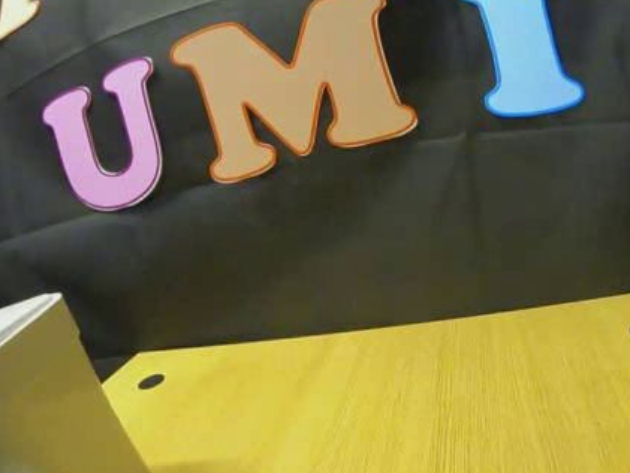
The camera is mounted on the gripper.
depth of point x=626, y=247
0.73 m
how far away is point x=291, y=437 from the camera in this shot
0.57 m
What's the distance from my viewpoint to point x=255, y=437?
0.59 m
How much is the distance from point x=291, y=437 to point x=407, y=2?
0.77 m
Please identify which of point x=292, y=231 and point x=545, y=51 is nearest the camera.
point x=545, y=51
